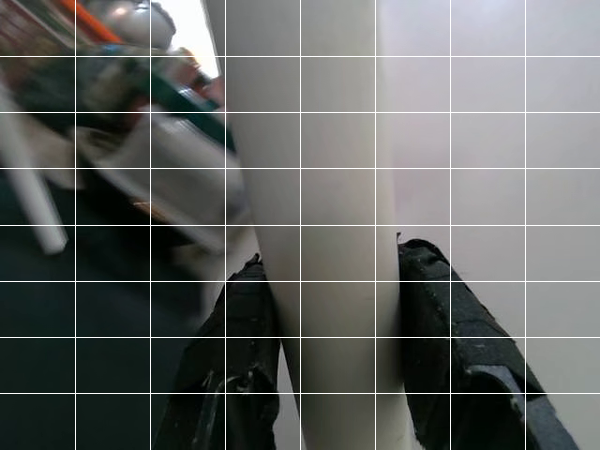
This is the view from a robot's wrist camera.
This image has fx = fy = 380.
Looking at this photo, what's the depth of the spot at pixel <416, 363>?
about 7.3 centimetres

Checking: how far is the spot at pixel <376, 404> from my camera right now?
about 8.1 centimetres

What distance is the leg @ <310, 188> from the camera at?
about 6.7 centimetres

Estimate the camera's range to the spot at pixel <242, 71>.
about 6.4 centimetres

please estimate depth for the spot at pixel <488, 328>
about 6.2 centimetres

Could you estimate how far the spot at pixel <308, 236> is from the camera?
about 7.0 centimetres

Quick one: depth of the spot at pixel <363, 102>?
about 6.3 centimetres

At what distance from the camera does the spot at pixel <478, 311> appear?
about 6.5 centimetres

